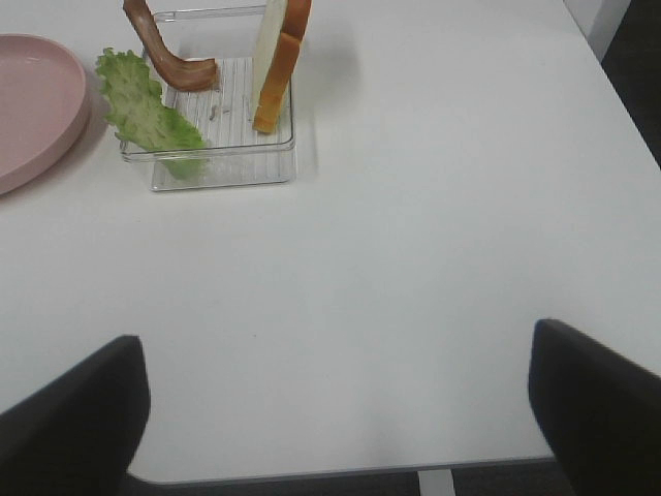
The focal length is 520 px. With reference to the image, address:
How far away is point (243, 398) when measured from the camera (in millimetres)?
323

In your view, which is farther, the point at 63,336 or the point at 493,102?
the point at 493,102

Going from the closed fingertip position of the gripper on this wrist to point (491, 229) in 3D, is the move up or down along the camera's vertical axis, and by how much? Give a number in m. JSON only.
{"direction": "up", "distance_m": 0.031}

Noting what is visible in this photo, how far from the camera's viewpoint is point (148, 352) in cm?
34.2

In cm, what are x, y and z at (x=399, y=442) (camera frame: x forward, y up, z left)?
(30.5, -12.5, -4.0)

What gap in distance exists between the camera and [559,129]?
448 millimetres

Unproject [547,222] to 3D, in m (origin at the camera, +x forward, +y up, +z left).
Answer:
(0.392, 0.005, -0.164)

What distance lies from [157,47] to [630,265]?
42.1 cm

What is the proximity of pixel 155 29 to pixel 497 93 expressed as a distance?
1.020 feet

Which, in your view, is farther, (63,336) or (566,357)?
(63,336)

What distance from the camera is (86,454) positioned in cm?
9.2

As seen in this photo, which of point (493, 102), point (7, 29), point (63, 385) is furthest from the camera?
point (7, 29)

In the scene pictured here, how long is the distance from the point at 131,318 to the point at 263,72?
219 mm

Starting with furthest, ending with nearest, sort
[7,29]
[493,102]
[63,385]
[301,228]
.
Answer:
[7,29] → [493,102] → [301,228] → [63,385]

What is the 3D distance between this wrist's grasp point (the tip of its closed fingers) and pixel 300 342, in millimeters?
227

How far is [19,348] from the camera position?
34.7 cm

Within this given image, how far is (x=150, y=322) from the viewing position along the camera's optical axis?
35.5 centimetres

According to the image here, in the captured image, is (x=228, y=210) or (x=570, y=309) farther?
(x=228, y=210)

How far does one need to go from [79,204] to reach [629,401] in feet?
1.376

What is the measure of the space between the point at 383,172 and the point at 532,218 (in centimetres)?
12.1

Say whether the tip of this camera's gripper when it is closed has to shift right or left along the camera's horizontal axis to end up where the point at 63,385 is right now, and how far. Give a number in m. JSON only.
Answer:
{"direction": "left", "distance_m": 0.048}

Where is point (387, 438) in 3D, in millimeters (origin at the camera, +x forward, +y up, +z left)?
(306, -124, -34)

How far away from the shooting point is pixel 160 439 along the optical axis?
0.311 meters

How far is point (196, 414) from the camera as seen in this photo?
0.318m

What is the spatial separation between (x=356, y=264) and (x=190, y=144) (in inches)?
7.23

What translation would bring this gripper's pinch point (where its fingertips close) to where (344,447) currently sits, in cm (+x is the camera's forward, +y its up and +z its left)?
(18.4, -9.7, -0.8)

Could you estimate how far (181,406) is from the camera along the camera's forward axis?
321 mm
